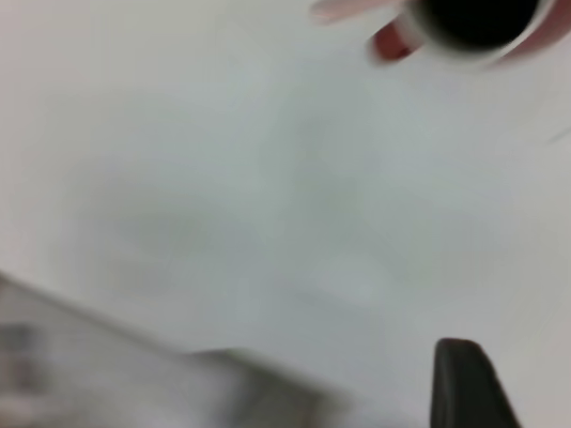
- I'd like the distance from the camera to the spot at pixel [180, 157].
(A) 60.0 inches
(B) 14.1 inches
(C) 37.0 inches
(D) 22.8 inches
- D
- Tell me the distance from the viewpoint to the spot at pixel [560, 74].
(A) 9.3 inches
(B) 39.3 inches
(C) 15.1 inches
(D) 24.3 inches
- C
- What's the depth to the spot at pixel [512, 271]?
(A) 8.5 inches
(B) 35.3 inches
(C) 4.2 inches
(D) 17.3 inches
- D
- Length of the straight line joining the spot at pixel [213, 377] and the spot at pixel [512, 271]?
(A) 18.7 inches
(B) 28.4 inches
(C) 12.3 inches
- C
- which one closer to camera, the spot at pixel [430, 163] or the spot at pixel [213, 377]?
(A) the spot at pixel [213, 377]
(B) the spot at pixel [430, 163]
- B
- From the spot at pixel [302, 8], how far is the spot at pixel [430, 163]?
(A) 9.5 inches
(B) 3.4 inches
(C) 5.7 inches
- C
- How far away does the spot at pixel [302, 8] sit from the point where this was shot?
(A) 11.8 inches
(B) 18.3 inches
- B
